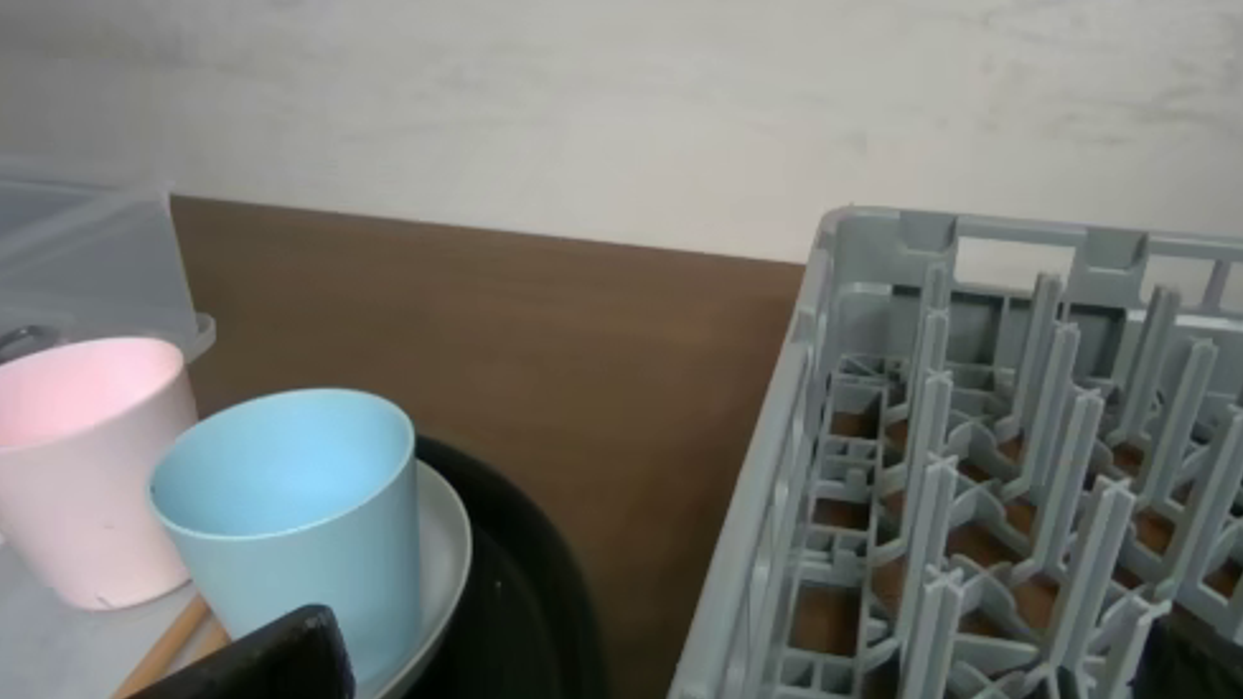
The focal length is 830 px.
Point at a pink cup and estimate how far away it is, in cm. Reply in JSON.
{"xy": [13, 453], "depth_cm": 26.0}
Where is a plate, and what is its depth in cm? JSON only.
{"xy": [443, 517], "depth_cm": 33.8}
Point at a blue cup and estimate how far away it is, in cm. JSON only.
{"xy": [283, 481], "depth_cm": 28.8}
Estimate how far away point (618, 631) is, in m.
0.32
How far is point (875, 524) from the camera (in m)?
0.35
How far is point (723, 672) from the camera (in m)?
0.18
